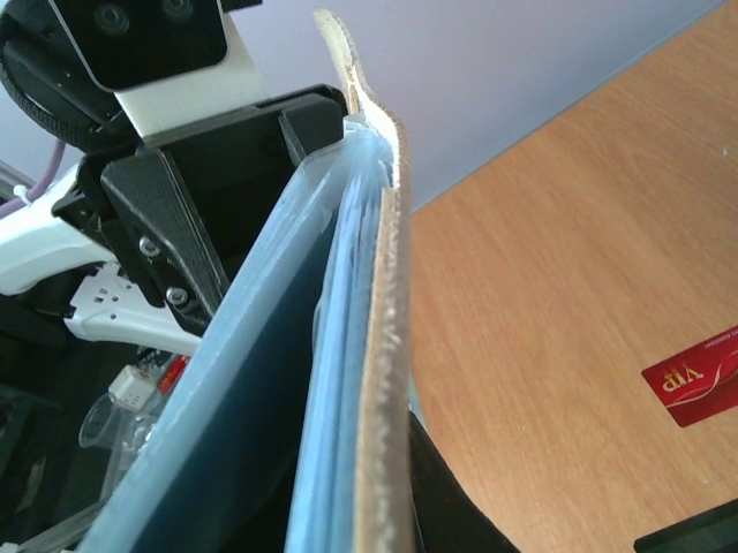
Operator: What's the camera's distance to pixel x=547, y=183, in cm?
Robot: 56.3 cm
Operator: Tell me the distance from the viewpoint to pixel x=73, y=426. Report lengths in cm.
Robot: 304.4 cm
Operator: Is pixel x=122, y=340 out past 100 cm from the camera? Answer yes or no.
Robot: No
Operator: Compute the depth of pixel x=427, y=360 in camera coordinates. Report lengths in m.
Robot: 0.530 m
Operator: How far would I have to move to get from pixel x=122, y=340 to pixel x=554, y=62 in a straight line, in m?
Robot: 0.651 m
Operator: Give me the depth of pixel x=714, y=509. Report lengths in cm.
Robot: 31.2 cm
